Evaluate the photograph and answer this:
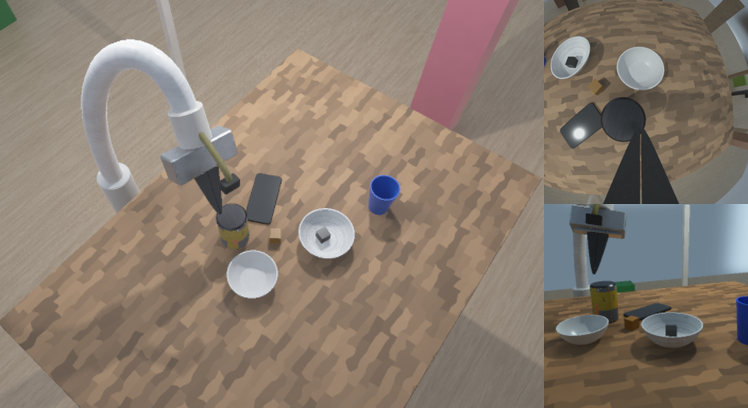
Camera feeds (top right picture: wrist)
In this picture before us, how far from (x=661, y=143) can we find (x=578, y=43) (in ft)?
1.31

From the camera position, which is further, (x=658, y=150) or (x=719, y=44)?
(x=719, y=44)

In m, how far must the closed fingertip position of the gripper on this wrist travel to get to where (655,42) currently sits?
0.29

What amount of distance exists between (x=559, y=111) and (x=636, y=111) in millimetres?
256

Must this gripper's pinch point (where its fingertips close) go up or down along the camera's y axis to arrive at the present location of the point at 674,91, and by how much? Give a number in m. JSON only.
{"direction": "up", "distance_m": 0.069}

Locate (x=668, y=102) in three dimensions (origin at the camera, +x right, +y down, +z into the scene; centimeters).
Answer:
(6.6, 0.2, 28.0)

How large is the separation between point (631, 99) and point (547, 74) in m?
0.33

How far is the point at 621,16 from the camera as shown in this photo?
266mm

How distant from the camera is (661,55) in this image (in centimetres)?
28.5

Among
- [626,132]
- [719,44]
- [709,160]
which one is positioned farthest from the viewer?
[719,44]

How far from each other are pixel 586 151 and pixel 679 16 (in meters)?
0.66

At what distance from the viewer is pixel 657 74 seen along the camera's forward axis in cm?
25.6

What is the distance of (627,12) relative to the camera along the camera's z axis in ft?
0.89

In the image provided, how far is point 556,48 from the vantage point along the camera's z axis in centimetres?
20.9

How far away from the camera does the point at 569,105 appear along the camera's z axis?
0.723 ft

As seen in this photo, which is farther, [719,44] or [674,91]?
[719,44]

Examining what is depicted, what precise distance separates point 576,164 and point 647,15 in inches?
23.85

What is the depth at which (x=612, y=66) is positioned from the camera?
25.3cm

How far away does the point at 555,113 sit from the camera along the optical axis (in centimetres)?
20.7

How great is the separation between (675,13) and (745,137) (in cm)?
126.2

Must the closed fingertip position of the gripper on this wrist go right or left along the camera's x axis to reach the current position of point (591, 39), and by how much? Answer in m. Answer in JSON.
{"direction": "left", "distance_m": 0.175}

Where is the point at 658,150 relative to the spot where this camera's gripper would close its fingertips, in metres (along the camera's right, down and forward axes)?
(0.045, 0.109, 0.143)

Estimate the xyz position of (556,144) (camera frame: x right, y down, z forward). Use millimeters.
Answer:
(-289, 139, 199)

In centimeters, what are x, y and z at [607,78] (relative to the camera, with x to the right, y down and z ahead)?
(-10.4, -6.4, 24.9)

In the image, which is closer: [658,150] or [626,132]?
[626,132]

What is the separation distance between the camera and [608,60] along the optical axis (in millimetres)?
251

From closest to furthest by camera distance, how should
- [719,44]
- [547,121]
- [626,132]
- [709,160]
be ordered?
[626,132], [547,121], [709,160], [719,44]
